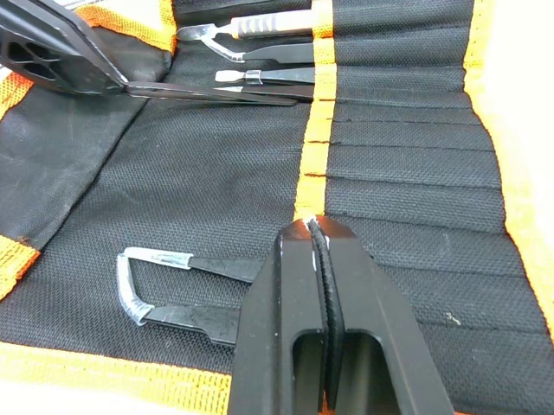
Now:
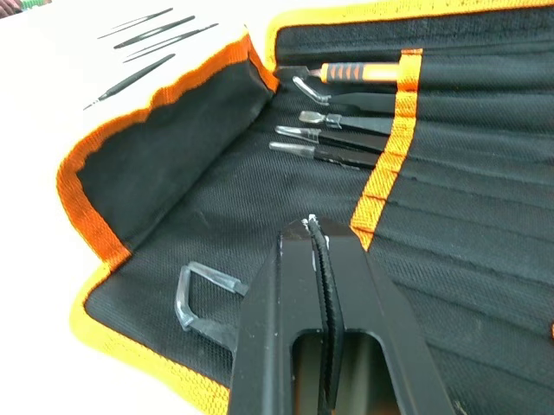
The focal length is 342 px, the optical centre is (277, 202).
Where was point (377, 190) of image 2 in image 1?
[318, 135]
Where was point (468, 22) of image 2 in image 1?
out of view
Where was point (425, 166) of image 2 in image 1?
[356, 106]
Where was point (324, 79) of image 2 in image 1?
[235, 35]
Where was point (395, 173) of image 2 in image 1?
[330, 117]
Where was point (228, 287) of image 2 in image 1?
[180, 265]
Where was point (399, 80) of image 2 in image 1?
[314, 28]
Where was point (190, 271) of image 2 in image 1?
[129, 258]
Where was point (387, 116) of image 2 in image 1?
[307, 65]
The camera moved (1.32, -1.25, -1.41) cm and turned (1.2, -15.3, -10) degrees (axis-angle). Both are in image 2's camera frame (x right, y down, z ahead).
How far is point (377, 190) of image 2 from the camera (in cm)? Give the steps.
Same point in image 1: (318, 135)
Lens distortion: small
Corrected for the turn = (318, 135) rotated by (-1.2, 15.3, 10) degrees = (427, 155)
Shift in x = 427 − 377 = 50 px
Pixels from centre = 427 − 277 = 150 px
Depth = (focal length × move right − pixels from centre × move ahead) / shift = (342 × 1.32 − 150 × (-1.41)) / 50 = (451.44 − (-211.5)) / 50 = 662.94 / 50 = 13.3 cm
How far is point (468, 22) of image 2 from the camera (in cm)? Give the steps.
Same point in image 1: out of view, so can't triangulate
Depth ≈ 14.6 cm
